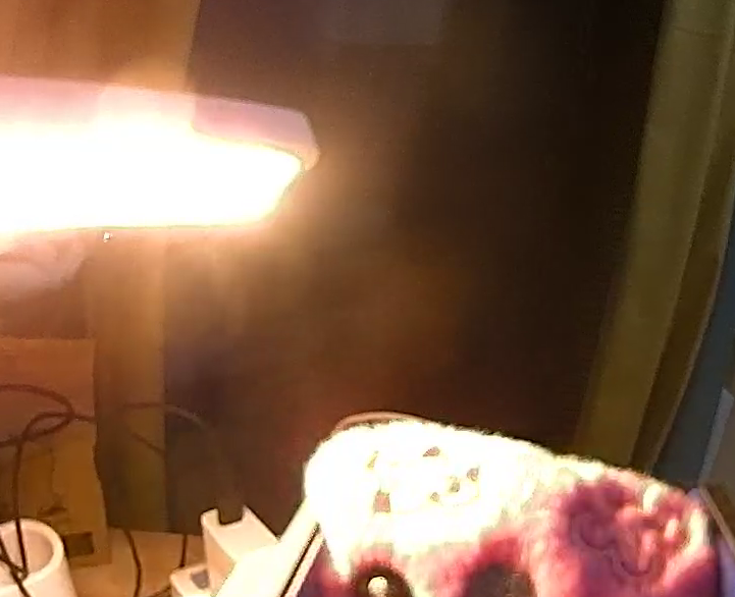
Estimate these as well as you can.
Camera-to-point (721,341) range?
approximately 943 mm
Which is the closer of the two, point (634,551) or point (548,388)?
point (634,551)
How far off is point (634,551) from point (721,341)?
approximately 1022 mm
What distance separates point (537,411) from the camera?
approximately 989 mm
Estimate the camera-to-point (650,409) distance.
approximately 929 mm
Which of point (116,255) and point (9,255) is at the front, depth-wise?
point (9,255)
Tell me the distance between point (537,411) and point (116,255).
approximately 766 mm
